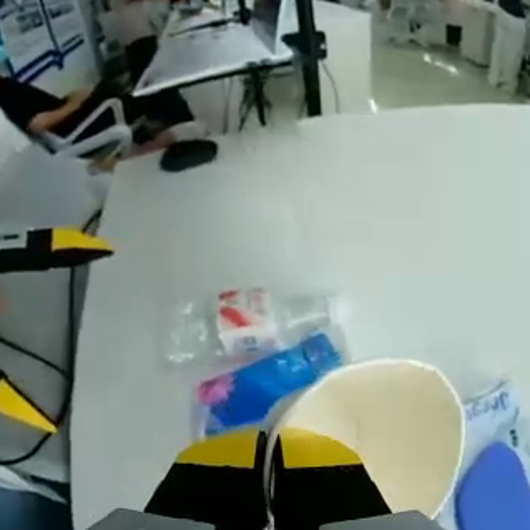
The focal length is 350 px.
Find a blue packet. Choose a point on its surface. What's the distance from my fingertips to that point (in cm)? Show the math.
Where the fingertips would meet: at (288, 414), depth ≈ 12.8 cm
Blue packet: at (238, 397), depth ≈ 28.7 cm
Ahead = object depth - fingertip depth = 28.7 - 12.8 = 15.9 cm
Right of the fingertips ≈ -2.9 cm
Down from the fingertips ≈ 5.3 cm
Distance = √(ahead² + right² + down²) = √(15.9² + (-2.9)² + 5.3²) = 17.0 cm
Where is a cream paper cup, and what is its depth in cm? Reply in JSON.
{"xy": [394, 409], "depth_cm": 11.6}
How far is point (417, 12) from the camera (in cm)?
332.5
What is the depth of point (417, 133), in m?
0.561
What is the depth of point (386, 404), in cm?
11.6
